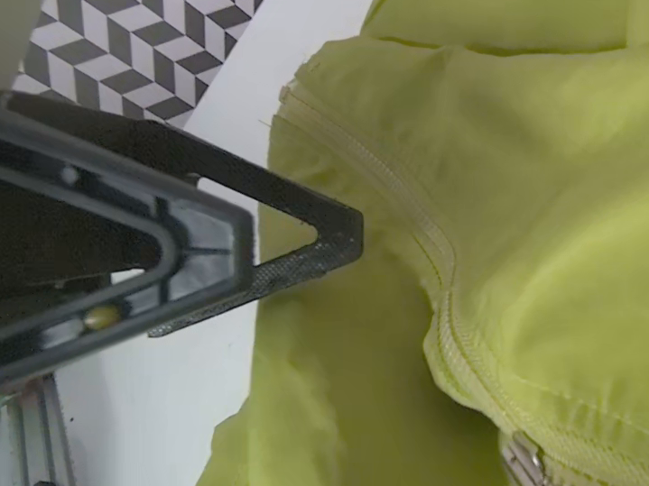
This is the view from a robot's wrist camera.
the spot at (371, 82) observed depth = 0.23 meters.
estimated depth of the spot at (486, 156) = 0.19 meters.
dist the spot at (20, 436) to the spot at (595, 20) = 0.53 meters.
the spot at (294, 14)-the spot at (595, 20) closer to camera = The spot at (595, 20).
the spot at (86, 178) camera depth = 0.13 meters.
